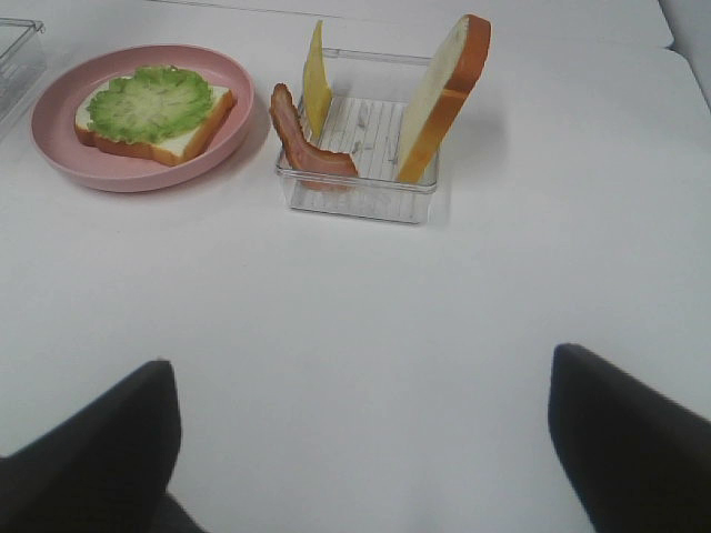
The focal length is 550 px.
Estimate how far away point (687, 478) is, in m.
0.075
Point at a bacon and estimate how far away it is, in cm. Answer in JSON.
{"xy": [307, 158], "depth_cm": 46.6}
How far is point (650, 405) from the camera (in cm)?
9.1
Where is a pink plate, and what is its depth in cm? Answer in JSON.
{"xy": [94, 169], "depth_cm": 50.3}
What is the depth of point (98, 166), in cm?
50.7
